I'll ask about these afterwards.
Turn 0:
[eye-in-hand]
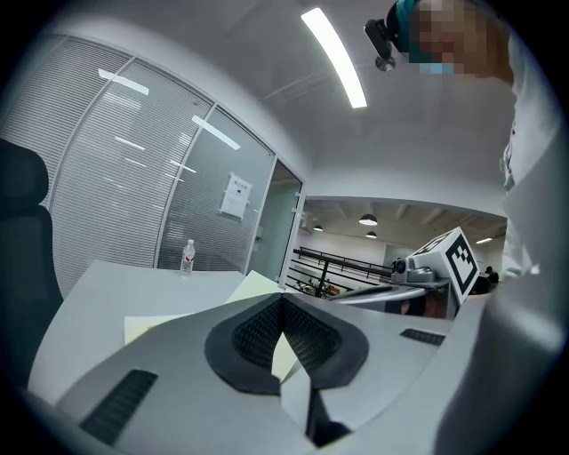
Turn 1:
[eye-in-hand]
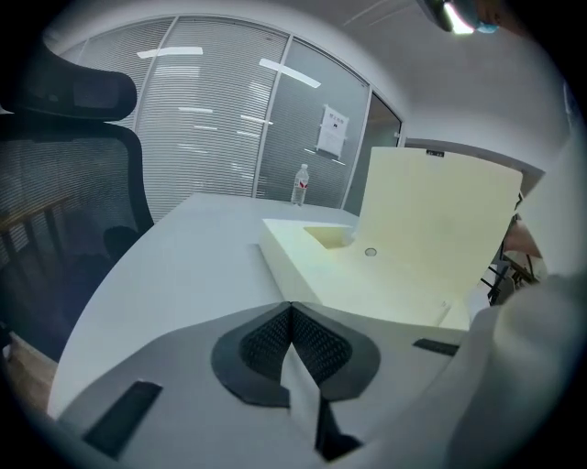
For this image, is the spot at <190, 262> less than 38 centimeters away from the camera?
Yes.
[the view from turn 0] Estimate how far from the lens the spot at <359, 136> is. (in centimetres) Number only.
218
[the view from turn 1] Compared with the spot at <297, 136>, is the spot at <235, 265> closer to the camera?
Yes.
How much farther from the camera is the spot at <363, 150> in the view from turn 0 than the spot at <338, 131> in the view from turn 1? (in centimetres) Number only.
90
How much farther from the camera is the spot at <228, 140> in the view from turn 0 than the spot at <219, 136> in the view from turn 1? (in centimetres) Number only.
43
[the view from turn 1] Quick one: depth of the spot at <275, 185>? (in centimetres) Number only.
122
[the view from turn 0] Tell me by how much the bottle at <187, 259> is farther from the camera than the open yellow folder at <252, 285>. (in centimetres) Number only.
18
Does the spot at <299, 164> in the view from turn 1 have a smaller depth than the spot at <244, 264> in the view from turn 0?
Yes.
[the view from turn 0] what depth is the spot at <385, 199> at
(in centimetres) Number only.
175
